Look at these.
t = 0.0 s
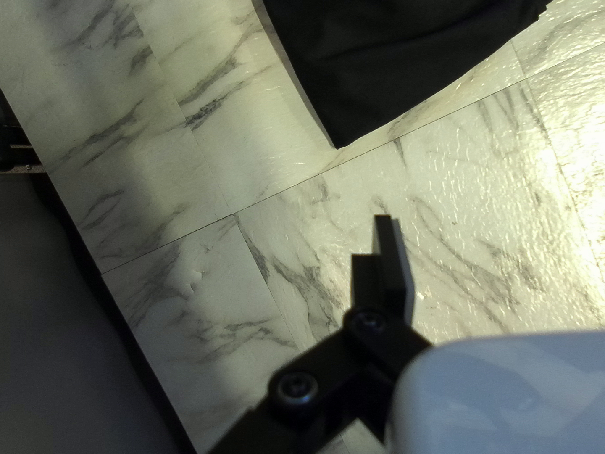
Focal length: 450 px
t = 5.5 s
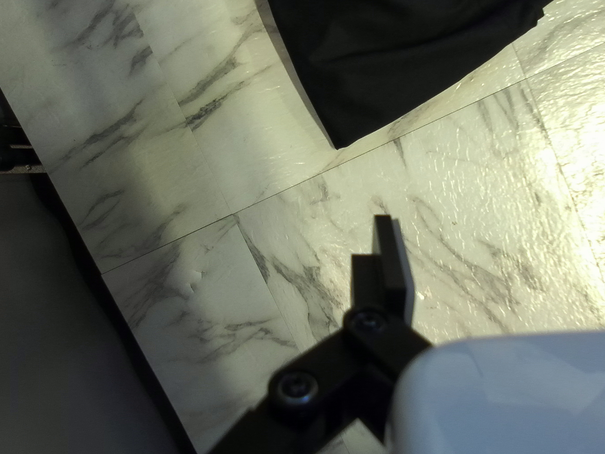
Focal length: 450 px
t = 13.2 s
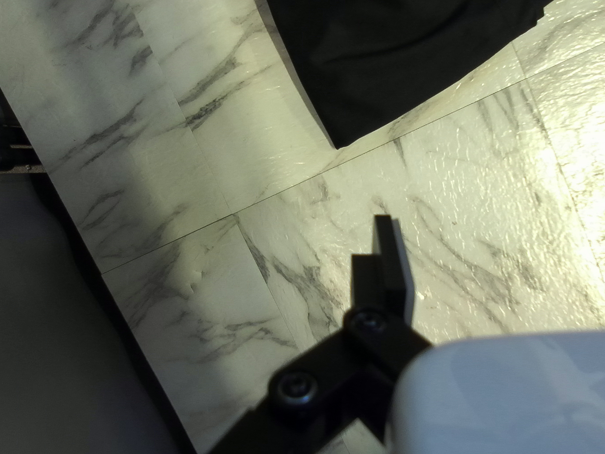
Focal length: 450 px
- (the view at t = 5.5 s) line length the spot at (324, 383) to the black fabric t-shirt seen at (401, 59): 36cm
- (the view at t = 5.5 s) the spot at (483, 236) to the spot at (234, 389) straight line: 30cm
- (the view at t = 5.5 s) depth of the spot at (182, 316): 49cm
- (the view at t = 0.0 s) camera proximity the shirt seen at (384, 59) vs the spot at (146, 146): the shirt seen at (384, 59)
